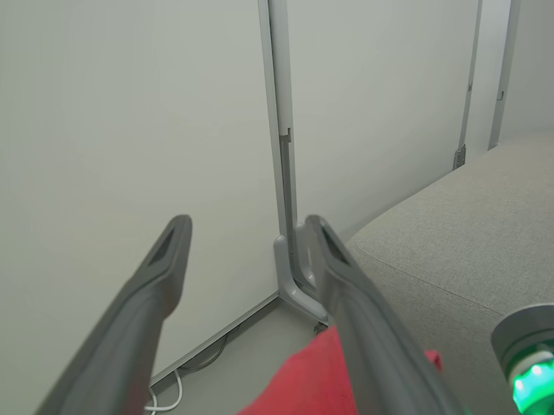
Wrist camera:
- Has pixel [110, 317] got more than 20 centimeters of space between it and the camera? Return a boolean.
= false
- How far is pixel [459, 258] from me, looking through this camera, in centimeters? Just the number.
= 44.8
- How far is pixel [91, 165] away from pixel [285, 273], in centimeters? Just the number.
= 54.7
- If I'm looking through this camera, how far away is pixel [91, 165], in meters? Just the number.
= 0.442
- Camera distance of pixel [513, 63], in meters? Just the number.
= 1.193
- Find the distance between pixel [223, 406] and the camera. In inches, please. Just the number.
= 24.9
